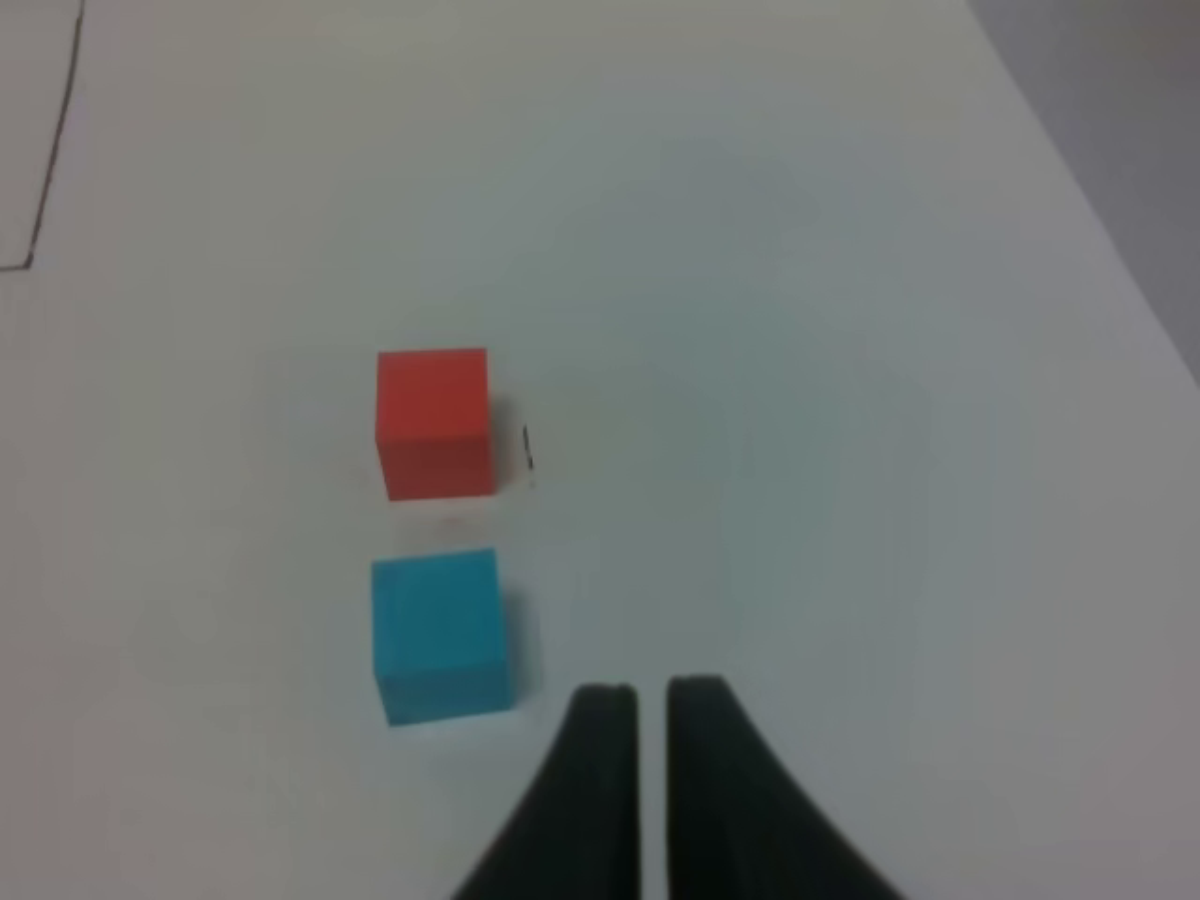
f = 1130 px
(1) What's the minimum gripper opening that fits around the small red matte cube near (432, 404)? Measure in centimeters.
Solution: 4
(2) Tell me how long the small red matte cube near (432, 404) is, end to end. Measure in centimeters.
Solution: 5
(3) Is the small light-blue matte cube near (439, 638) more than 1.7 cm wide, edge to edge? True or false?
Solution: True
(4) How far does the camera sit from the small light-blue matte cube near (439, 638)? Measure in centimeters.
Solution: 35
